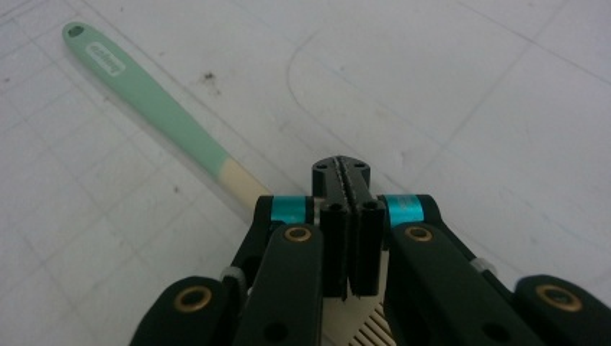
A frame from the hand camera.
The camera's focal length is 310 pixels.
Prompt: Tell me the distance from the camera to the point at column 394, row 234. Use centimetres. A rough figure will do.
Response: In this image, the depth of the point at column 394, row 234 is roughly 7 cm.

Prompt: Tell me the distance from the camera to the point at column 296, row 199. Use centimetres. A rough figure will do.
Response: In this image, the depth of the point at column 296, row 199 is roughly 8 cm.

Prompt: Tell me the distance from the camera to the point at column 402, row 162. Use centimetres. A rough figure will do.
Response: In this image, the depth of the point at column 402, row 162 is roughly 12 cm.

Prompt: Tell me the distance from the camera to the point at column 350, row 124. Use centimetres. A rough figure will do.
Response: In this image, the depth of the point at column 350, row 124 is roughly 12 cm.

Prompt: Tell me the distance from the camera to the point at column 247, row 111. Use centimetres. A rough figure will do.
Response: In this image, the depth of the point at column 247, row 111 is roughly 13 cm.

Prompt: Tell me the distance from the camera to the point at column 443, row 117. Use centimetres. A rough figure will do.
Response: In this image, the depth of the point at column 443, row 117 is roughly 12 cm.

